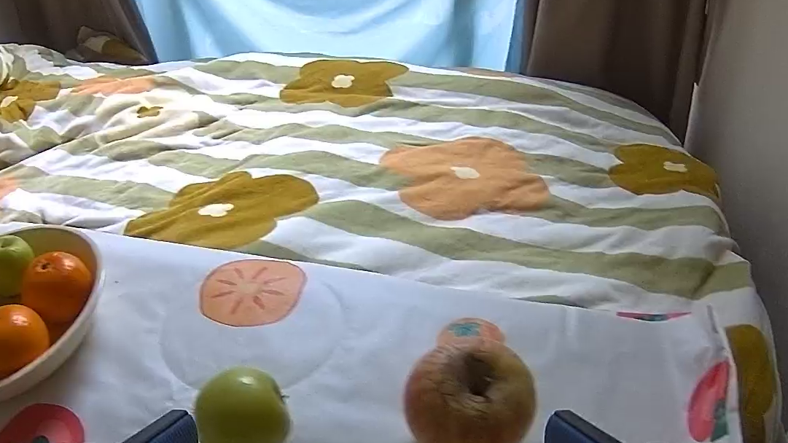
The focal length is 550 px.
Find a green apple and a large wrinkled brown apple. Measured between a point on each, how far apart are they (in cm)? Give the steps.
Green apple: pixel (240, 412), depth ≈ 28.0 cm
Large wrinkled brown apple: pixel (470, 399), depth ≈ 27.2 cm
Gap across the image ≈ 12.1 cm
Depth gap = 28.0 − 27.2 = 0.8 cm
Straight-line distance = √(gap across the image² + depth gap²) = √(12.1² + 0.8²) = 12.1 cm
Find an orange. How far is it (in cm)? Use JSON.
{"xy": [9, 336], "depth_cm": 30.4}
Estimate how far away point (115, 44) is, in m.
1.55
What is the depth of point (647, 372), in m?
0.34
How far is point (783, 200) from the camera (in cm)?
80.8
